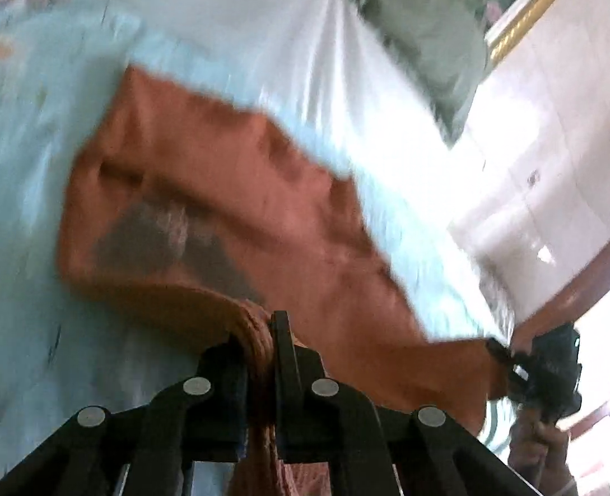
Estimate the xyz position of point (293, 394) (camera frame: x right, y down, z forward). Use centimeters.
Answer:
(-0.2, 3.6, 7.9)

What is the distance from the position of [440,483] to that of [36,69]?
0.49 metres

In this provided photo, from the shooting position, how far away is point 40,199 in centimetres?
22.1

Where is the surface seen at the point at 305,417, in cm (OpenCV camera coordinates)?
(0.1, 3.9, 7.3)

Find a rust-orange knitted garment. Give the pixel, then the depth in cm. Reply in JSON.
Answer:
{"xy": [222, 201], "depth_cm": 35.8}

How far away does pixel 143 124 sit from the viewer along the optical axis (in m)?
0.34

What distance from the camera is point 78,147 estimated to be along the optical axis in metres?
0.28

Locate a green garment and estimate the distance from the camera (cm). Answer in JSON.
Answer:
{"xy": [424, 5], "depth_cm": 62.4}

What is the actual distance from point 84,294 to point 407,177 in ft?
3.02

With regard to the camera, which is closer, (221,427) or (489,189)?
(221,427)

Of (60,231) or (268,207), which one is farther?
(268,207)

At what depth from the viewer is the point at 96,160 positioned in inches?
10.63

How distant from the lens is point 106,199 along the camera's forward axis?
0.26 m

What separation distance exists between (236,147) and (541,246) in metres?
2.04

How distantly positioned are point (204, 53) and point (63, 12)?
289 mm

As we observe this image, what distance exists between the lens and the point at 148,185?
30.0 centimetres

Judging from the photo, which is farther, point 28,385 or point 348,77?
point 348,77

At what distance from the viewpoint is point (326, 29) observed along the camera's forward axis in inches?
23.59

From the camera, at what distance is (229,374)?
0.08 metres
